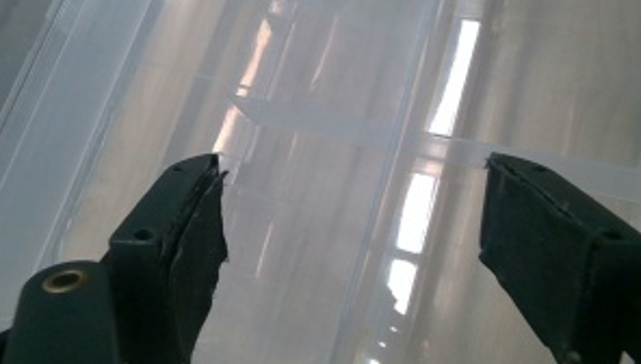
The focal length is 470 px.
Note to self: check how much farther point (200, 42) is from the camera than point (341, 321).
Point (200, 42) is 3.4 inches farther back.
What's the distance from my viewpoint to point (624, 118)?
That's 11.0 inches.
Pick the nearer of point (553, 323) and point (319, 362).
The closer one is point (553, 323).
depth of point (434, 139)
The camera is 12.1 inches from point (434, 139).
